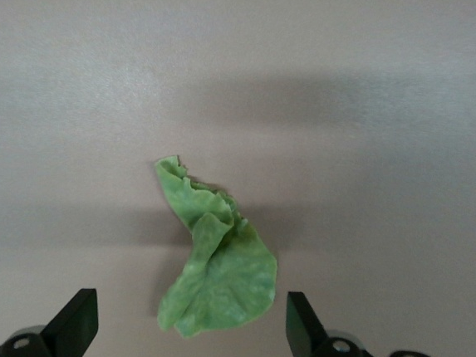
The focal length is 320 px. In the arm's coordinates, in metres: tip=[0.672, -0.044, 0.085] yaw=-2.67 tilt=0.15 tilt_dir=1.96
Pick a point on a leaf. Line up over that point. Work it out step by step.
Leaf: pixel (223, 289)
Spot straight below the gripper: (199, 251)
Offset right in the image ≈ 0.017 m
Offset up in the image ≈ -0.039 m
Image right, in the arm's axes = (cos(yaw), sin(yaw)) = (cos(-2.67), sin(-2.67)) = (-0.891, -0.454)
Image up, in the arm's axes = (-sin(yaw), cos(yaw)) = (0.454, -0.891)
Move = offset right × image right + offset up × image up = 0.017 × (-0.891, -0.454) + (-0.039) × (0.454, -0.891) = (-0.033, 0.027) m
Goal = tip + move = (0.672, -0.044) + (-0.033, 0.027) = (0.639, -0.017) m
Distance to move = √((-0.033)² + 0.027²) = 0.043 m
Already lined up (within 0.02 m)? 0.043 ≥ 0.02, so no
